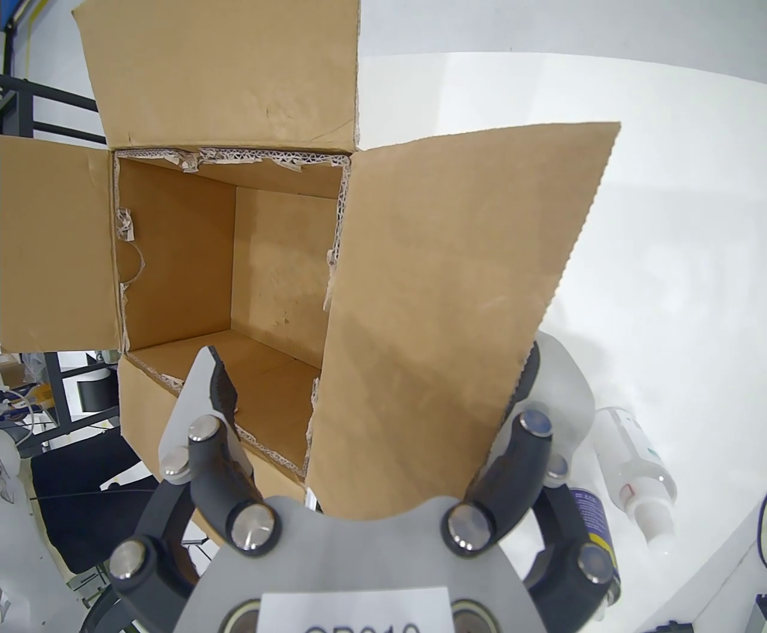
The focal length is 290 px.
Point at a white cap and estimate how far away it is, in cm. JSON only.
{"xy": [654, 520], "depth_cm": 15.1}
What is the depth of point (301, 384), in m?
0.35
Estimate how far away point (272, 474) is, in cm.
23.5
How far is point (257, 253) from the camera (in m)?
0.42
